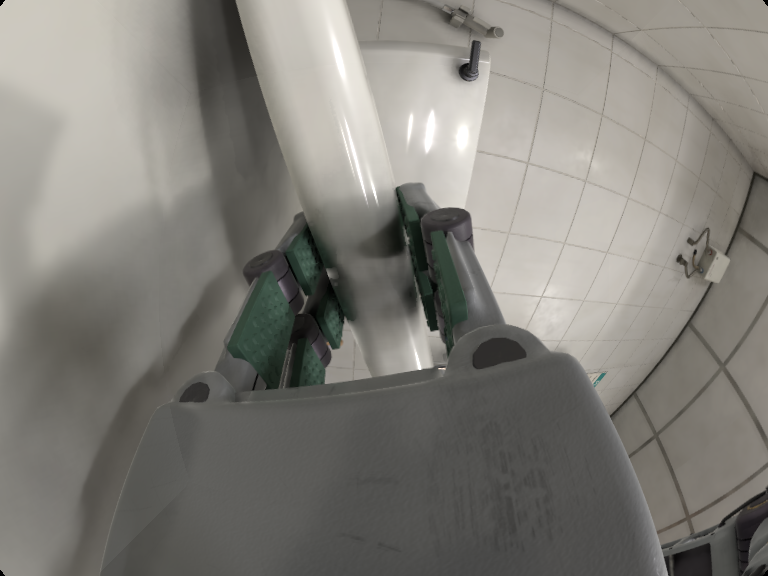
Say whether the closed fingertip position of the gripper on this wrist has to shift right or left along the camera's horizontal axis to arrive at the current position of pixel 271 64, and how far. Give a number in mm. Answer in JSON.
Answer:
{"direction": "left", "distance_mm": 28}

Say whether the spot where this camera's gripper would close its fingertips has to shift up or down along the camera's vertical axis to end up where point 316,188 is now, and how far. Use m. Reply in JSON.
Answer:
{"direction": "up", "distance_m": 0.020}

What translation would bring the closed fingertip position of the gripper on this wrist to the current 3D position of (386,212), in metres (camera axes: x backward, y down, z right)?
(0.030, -0.014, 0.007)

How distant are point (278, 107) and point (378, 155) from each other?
0.037 meters

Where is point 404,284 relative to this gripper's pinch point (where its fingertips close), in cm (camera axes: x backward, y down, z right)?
(1.2, 1.2, 1.5)

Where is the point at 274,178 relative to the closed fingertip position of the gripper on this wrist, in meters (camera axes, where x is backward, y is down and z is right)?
(-0.071, -0.072, -0.078)

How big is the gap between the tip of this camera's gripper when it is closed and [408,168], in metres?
0.374

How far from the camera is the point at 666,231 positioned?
67.0cm

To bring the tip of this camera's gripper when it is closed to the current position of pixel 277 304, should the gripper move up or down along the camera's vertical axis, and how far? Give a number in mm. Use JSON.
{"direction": "down", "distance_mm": 18}

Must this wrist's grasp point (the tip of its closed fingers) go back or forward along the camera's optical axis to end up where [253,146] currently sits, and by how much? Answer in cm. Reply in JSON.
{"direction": "forward", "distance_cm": 2.4}

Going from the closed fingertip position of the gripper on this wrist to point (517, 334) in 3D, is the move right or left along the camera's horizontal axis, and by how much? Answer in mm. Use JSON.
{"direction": "right", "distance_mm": 27}

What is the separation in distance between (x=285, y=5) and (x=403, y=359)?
151 millimetres

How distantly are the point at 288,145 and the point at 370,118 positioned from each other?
1.10 inches

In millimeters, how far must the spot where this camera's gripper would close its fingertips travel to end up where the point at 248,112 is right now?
116

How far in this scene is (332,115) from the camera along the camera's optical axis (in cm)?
7.5

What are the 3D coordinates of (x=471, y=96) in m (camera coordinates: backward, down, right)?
(-0.369, -0.302, 0.138)

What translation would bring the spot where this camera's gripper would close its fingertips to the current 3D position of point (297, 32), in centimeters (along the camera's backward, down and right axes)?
(7.0, -6.3, -1.9)

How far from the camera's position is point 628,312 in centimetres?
88.6

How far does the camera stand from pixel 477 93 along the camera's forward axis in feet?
1.196

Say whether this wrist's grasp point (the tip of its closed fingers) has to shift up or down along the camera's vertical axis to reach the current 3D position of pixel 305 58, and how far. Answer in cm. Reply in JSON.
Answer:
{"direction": "up", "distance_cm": 5.5}
